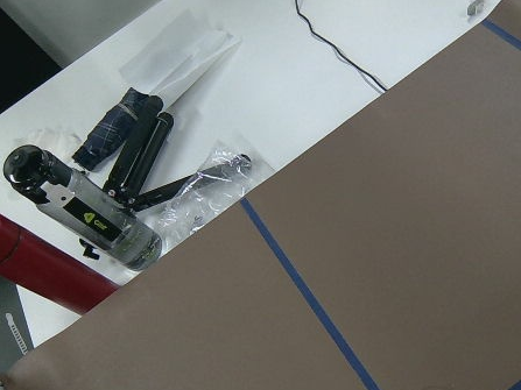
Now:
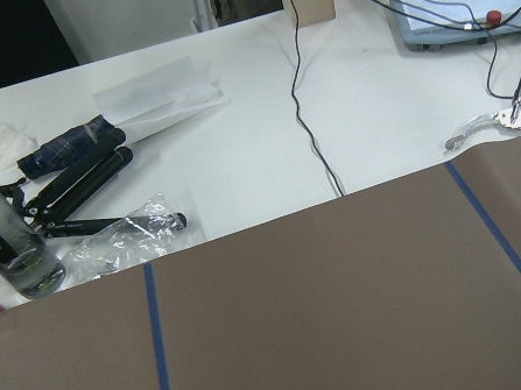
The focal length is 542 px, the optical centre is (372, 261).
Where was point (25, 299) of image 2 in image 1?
[134, 273]
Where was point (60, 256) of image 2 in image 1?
[150, 226]
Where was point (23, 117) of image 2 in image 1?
[55, 118]
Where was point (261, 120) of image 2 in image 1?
[279, 47]
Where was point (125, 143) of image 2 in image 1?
[164, 108]
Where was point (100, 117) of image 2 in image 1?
[131, 90]
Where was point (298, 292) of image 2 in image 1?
[391, 179]
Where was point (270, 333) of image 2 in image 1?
[380, 221]
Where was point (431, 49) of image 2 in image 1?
out of view
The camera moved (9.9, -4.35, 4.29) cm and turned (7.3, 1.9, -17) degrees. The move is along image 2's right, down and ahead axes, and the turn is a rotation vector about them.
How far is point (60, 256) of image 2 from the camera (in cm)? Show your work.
Match in image 1: (150, 226)
Lens distortion: small
Corrected for the turn = (150, 226) rotated by (-7.3, -1.9, 17) degrees = (141, 228)
Disparity in x = 141 - 60 = 81 px
Pixels from centre = 141 - 372 = -231 px
Depth = (focal length * move right - pixels from centre * move ahead) / disparity = (542 * 9.9 - (-231) * 4.29) / 81 = (5365.8 - (-990.99)) / 81 = 6356.79 / 81 = 78.5 cm
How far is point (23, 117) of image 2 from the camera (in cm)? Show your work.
Match in image 1: (55, 118)
Lens distortion: small
Corrected for the turn = (55, 118) rotated by (-7.3, -1.9, 17) degrees = (88, 100)
Disparity in x = 88 - 23 = 65 px
Pixels from centre = 88 - 372 = -284 px
Depth = (focal length * move right - pixels from centre * move ahead) / disparity = (542 * 9.9 - (-284) * 4.29) / 65 = (5365.8 - (-1218.36)) / 65 = 6584.16 / 65 = 101.3 cm
